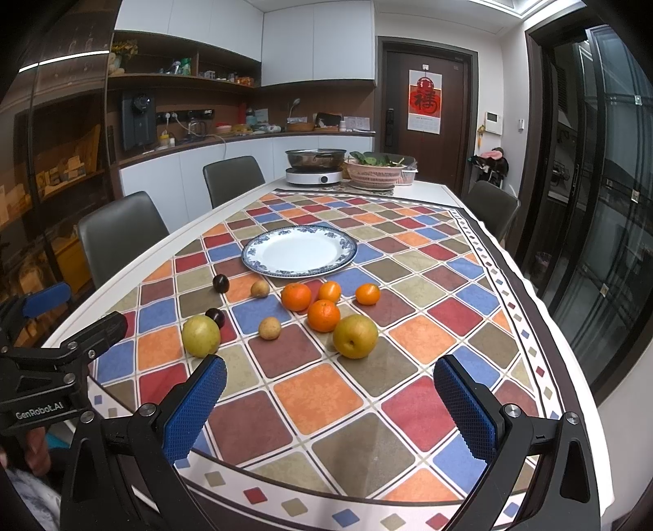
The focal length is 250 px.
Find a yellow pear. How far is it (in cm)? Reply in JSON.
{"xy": [355, 336], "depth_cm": 25.0}
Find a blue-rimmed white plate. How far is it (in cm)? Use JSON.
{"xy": [253, 255], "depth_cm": 45.2}
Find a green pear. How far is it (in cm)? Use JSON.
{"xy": [201, 336], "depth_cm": 24.8}
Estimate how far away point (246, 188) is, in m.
1.118
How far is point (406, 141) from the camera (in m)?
2.150
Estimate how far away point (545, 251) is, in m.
1.521
